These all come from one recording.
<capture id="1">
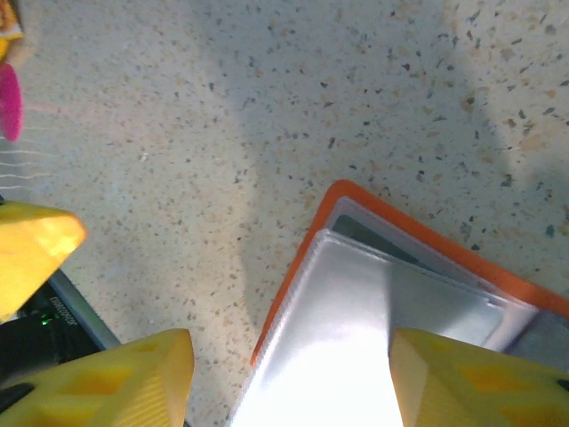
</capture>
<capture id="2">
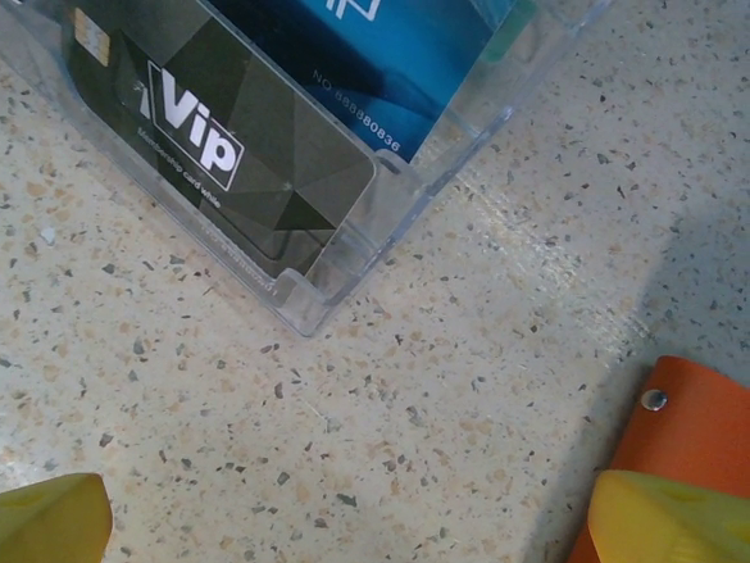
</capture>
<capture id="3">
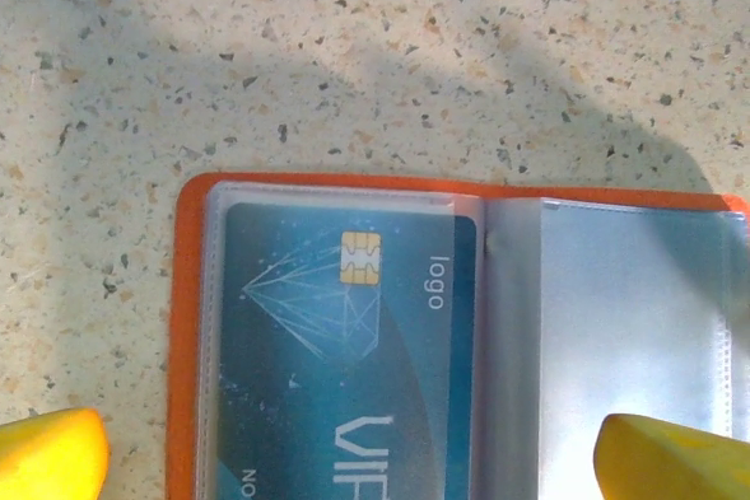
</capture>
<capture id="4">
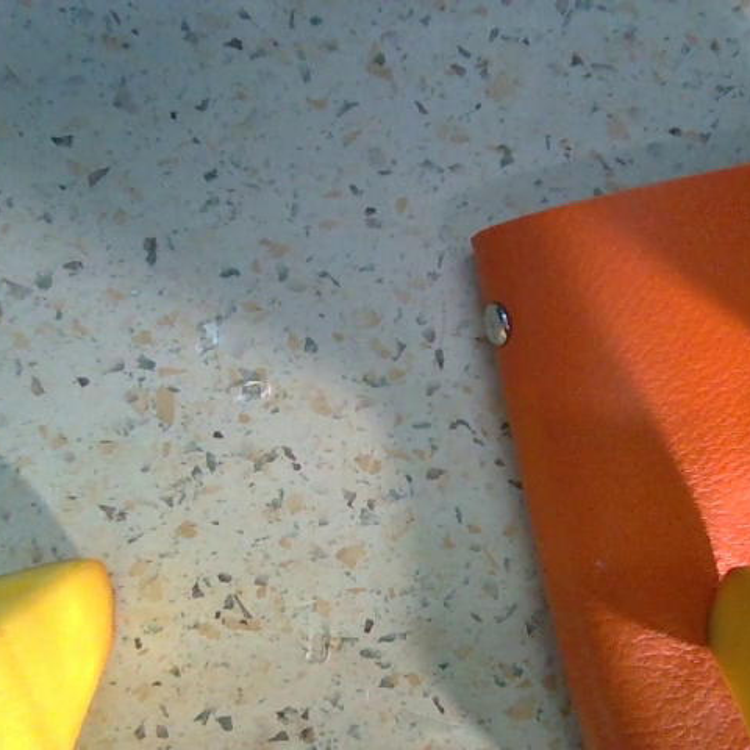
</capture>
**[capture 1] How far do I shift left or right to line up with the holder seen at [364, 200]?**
Right: 2.6 centimeters.

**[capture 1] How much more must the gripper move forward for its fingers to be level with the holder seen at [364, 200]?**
Roughly 4.5 centimeters.

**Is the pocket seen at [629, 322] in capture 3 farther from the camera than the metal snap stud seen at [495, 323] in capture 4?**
Yes.

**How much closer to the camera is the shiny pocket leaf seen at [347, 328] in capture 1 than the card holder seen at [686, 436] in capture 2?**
2.5 centimeters.

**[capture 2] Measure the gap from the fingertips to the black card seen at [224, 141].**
Roughly 8.1 centimeters.

